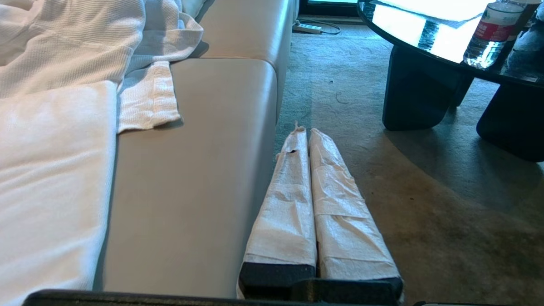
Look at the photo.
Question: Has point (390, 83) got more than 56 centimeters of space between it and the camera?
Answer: yes

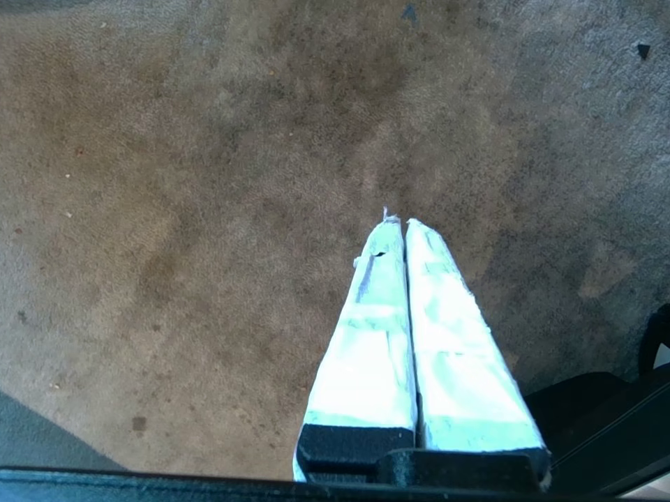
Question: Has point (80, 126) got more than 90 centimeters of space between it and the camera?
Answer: no

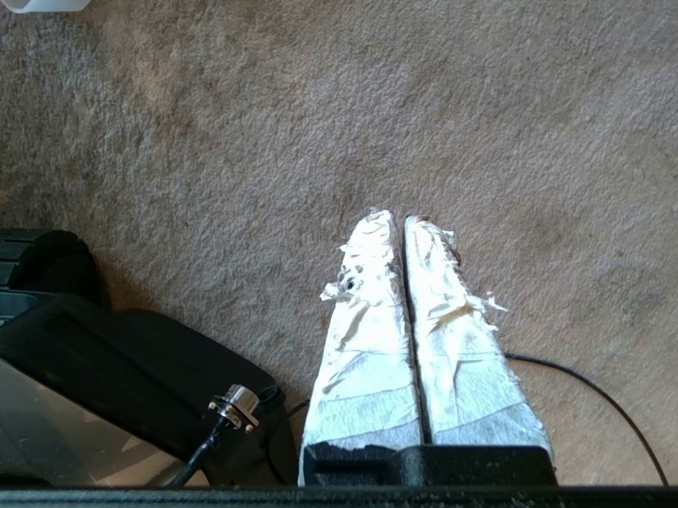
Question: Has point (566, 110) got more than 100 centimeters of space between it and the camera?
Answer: no

